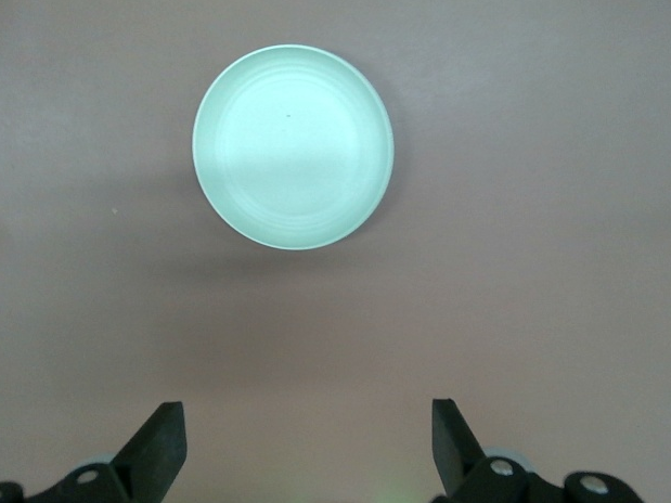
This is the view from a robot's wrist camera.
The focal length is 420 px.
Input: Depth estimate for the spot at pixel (62, 459), please. Roughly is fine.
Output: Roughly 25 inches.
Input: Tell me: the spot at pixel (242, 415) or the spot at pixel (51, 215), which is nearer the camera?
Output: The spot at pixel (51, 215).
Input: Estimate, in the real 3D scene, the distance from the spot at pixel (15, 472) to the spot at pixel (242, 415). Roughly is fine.
Output: Roughly 15 inches.
Input: What is the depth value of the spot at pixel (374, 415)? Roughly is fine.
Output: Roughly 24 inches.
